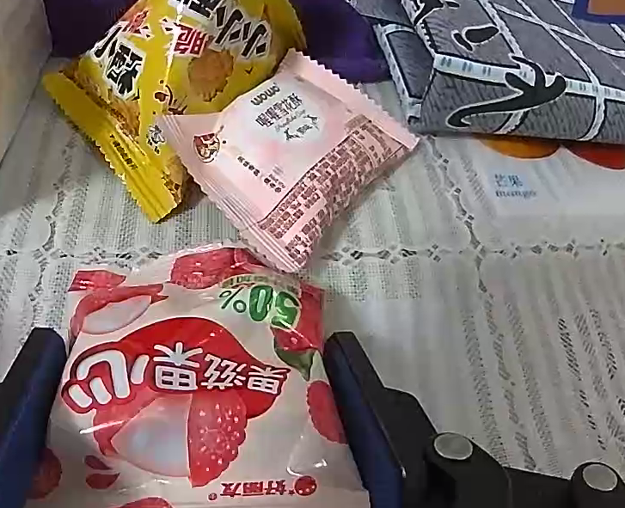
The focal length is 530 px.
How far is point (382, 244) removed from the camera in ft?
0.493

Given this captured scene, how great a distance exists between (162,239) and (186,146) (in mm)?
26

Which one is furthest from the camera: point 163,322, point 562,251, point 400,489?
point 562,251

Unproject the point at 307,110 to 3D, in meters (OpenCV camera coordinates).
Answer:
(-0.001, -0.041, 0.150)

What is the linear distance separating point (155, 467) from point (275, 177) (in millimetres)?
79

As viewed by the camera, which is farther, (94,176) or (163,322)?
(94,176)

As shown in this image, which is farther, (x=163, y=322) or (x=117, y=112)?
(x=117, y=112)

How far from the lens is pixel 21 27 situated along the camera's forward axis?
14.1cm

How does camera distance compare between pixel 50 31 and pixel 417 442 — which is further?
pixel 50 31

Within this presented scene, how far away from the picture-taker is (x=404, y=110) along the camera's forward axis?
18.6 cm

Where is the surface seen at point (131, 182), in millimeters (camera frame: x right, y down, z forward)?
(-51, -20, 144)

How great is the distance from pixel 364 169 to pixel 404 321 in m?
0.044

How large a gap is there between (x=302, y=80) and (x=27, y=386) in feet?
0.394

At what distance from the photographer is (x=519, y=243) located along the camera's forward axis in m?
0.160

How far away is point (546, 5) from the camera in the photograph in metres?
0.217

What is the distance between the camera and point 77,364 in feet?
0.299

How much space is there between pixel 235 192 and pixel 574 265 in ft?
0.363

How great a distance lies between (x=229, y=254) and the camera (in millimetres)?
119

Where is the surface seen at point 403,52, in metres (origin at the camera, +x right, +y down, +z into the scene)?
(0.037, -0.074, 0.190)

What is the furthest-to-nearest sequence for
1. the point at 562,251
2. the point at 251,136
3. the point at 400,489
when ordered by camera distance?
the point at 562,251 > the point at 251,136 > the point at 400,489

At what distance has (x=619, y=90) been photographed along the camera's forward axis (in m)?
0.177

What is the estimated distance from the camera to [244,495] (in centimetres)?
8.1

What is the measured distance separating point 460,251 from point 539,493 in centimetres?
8.8
